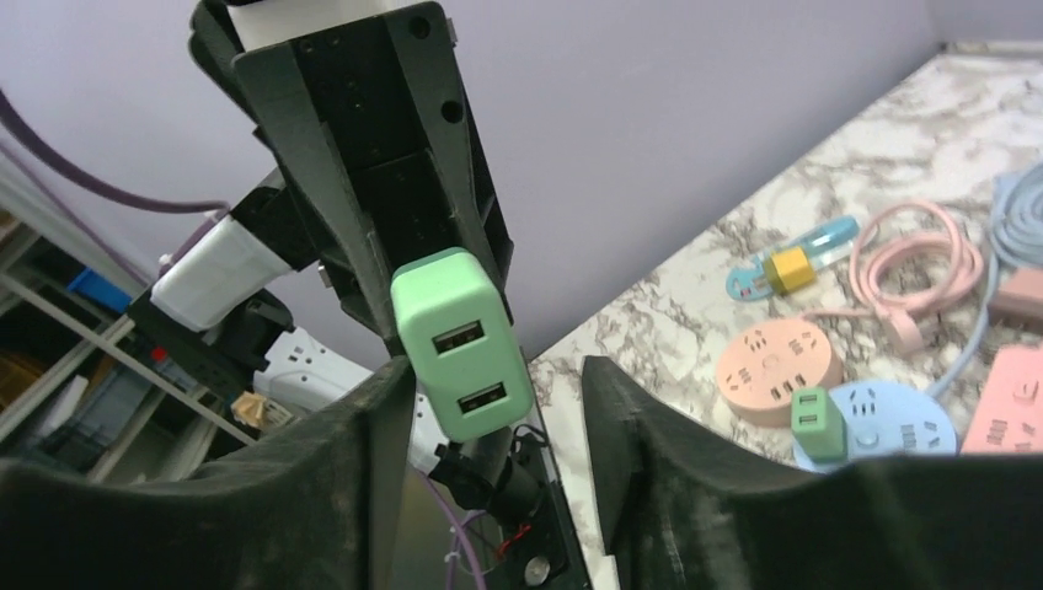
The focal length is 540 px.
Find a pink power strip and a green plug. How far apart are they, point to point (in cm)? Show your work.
Pink power strip: pixel (1005, 430), depth ≈ 34.9 cm
Green plug: pixel (816, 423), depth ≈ 38.4 cm
Gap across the image ≈ 10.7 cm
Depth gap = 38.4 - 34.9 = 3.5 cm
Distance = sqrt(gap across the image^2 + depth gap^2) = sqrt(10.7^2 + 3.5^2) = 11.3 cm
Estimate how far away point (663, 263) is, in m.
0.779
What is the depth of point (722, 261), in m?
0.692
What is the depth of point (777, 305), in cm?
58.4
